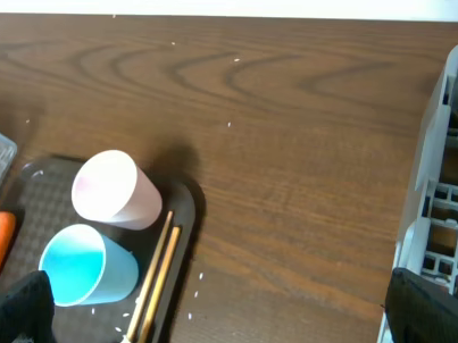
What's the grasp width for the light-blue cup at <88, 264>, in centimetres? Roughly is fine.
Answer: About 9 cm.
